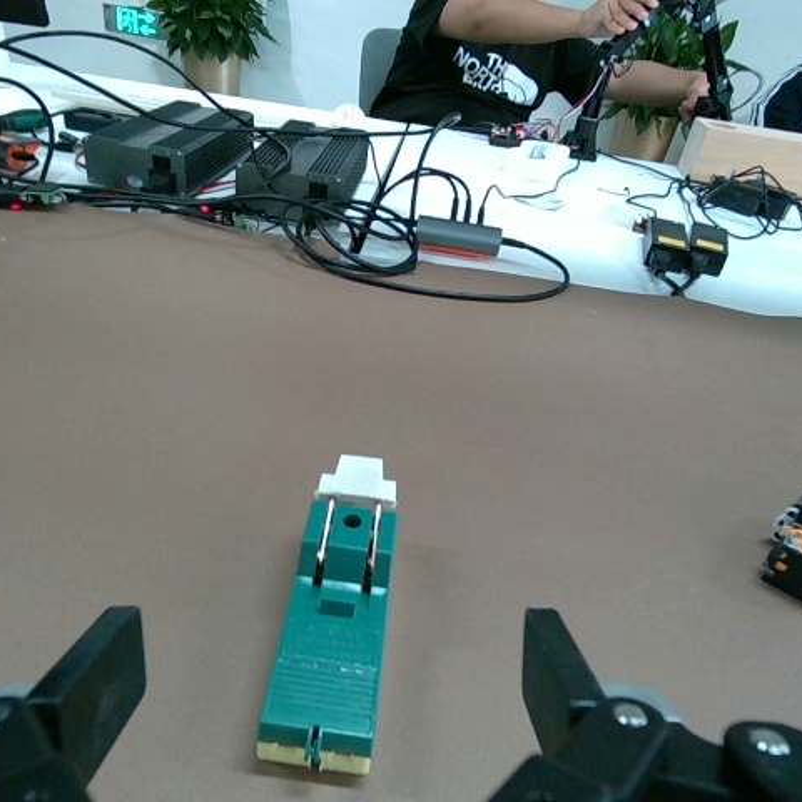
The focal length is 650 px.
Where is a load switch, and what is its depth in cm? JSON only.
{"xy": [329, 642], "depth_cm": 26.3}
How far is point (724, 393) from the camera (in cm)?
52.9
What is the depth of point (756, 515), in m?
0.409
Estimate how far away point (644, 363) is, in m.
0.555
